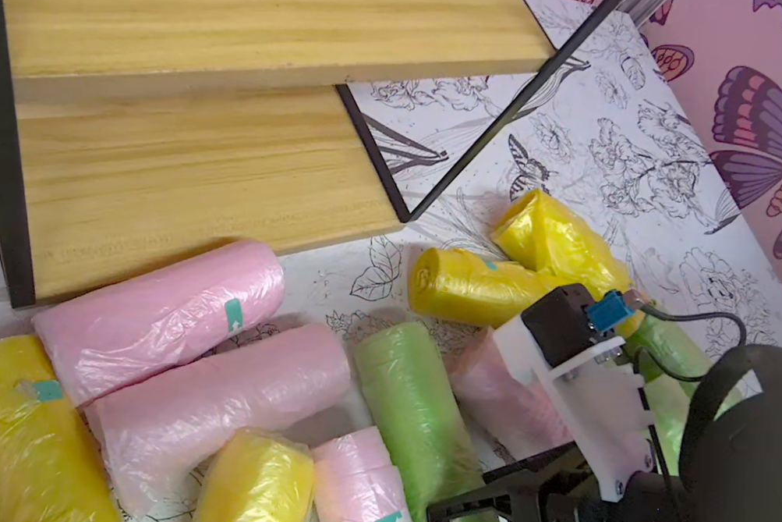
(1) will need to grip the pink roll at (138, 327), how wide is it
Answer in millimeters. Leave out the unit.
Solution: 51
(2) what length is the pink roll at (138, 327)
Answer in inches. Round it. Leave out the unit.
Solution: 5
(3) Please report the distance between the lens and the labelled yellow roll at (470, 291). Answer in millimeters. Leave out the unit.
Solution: 387
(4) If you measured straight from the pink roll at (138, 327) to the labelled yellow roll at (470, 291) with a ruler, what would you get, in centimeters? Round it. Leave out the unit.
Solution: 23
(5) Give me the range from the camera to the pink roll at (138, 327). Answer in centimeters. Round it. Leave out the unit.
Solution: 28
